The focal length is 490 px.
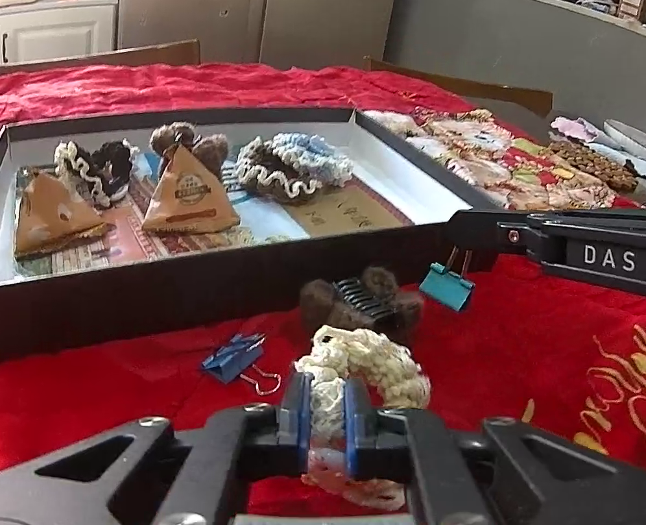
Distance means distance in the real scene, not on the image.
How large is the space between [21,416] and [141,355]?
63 millimetres

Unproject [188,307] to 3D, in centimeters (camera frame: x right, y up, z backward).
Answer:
(-6.3, -2.1, -21.8)

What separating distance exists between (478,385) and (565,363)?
6.4 cm

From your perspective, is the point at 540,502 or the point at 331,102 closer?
the point at 540,502

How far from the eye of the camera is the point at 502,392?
21.9 centimetres

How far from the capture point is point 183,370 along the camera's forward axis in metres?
0.204

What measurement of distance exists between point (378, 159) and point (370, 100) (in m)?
0.230

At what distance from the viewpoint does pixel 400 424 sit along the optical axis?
0.102 m

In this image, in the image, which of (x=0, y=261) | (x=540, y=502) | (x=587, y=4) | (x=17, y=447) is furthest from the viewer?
(x=587, y=4)

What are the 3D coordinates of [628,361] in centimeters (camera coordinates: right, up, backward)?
(18.7, -6.0, -24.8)

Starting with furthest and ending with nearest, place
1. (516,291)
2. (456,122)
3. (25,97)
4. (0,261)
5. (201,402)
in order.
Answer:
(456,122) > (25,97) > (516,291) > (0,261) > (201,402)

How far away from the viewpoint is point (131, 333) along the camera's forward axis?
21.1 centimetres

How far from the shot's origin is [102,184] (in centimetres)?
27.9

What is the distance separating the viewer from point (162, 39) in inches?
51.00

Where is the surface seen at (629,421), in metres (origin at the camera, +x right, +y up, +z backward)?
(0.160, -0.083, -0.206)

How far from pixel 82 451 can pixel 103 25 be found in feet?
5.988

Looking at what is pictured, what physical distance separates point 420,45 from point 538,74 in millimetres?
526

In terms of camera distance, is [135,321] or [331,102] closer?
[135,321]

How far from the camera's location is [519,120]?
796 millimetres

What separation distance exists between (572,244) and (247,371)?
0.144 m

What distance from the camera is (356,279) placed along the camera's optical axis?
0.242 m

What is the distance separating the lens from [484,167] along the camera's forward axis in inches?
18.80
